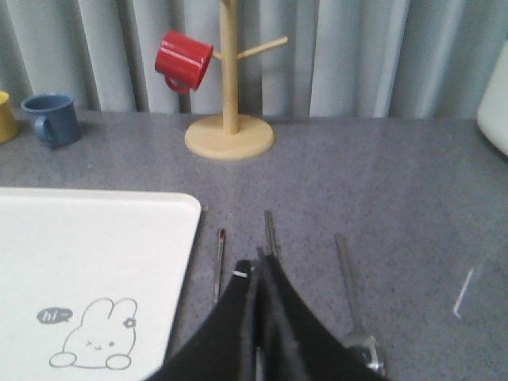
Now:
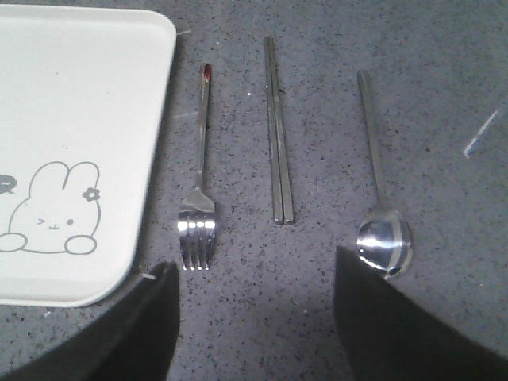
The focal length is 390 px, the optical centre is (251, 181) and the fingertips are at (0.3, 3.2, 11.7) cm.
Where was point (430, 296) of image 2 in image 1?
out of view
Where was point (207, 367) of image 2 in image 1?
out of view
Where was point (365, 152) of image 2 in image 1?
[343, 291]
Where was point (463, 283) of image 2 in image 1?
out of view
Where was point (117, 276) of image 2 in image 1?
out of view
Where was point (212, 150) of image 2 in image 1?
[224, 289]
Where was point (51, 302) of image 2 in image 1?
out of view
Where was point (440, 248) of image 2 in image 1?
[409, 367]
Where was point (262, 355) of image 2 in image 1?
out of view
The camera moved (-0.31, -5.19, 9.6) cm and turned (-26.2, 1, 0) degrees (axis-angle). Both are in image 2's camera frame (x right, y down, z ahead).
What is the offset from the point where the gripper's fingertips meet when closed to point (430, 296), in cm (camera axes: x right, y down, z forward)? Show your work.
Match in image 1: out of view, so can't triangulate
Depth by eye: about 24.8 cm
Right of the camera = (x - centre x) * depth / focal length = (430 - 251) * 24.8 / 390 = 11.4 cm
Down from the camera = (y - centre y) * depth / focal length = (296 - 181) * 24.8 / 390 = 7.3 cm
From the fingertips = (right, down, depth) - fingertips = (11.4, 7.3, 24.8) - (0.3, 3.2, 11.7) = (11.1, 4.1, 13.1) cm
Is that point where the fingertips would close? no
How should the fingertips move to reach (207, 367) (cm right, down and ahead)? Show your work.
Match in image 1: out of view, so can't triangulate
Depth by eye: about 22.6 cm
Right of the camera = (x - centre x) * depth / focal length = (207 - 251) * 22.6 / 390 = -2.5 cm
Down from the camera = (y - centre y) * depth / focal length = (367 - 181) * 22.6 / 390 = 10.8 cm
From the fingertips = (right, down, depth) - fingertips = (-2.5, 10.8, 22.6) - (0.3, 3.2, 11.7) = (-2.8, 7.6, 10.9) cm
Is that point where the fingertips would close? no
